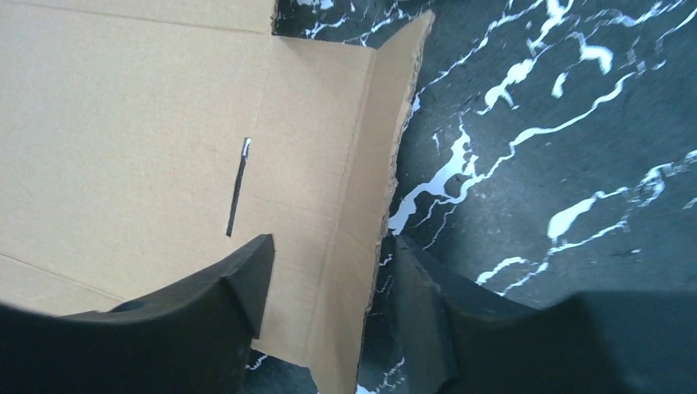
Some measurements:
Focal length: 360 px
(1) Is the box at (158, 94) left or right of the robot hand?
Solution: Left.
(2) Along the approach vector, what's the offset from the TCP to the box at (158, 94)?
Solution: 115 mm along the approach axis.
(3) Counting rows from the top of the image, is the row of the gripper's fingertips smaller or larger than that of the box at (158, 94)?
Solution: The row number is larger for the gripper's fingertips.
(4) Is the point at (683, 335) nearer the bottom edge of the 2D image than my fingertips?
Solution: Yes.
